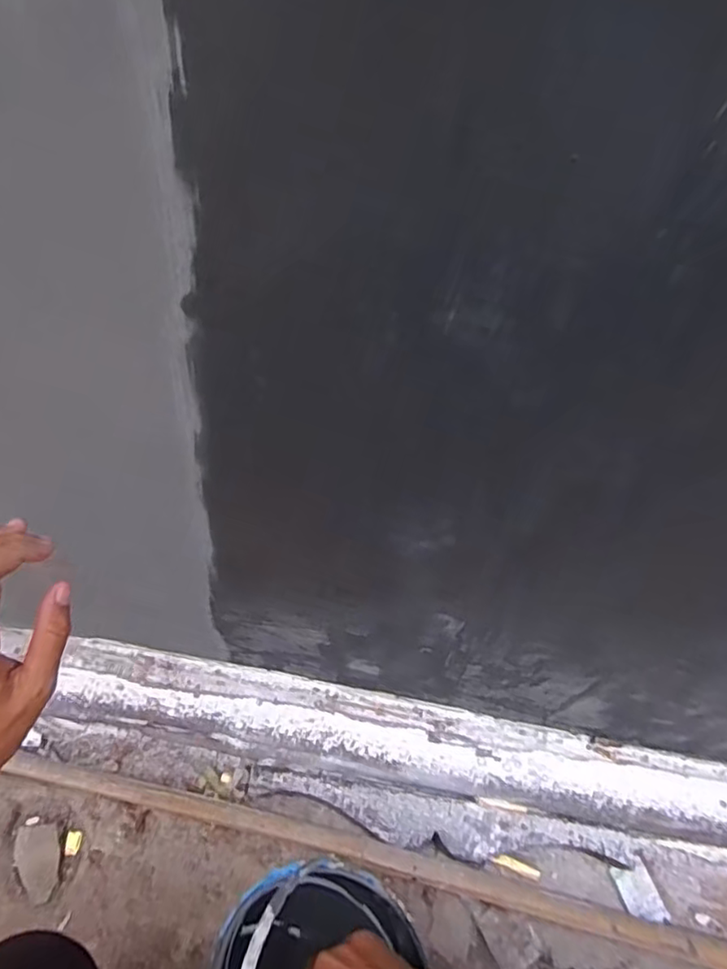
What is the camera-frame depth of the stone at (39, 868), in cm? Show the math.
Opposite edges: (39, 823), (37, 905)
True size across the view ~ 9.5 cm
Size in the image = sqrt((39 - 37)**2 + (905 - 823)**2) = 82 px
Focal length ~ 610 px
Distance from the camera = focal length * true size / size in the image = 610 * 9.5 / 82 = 70.7 cm
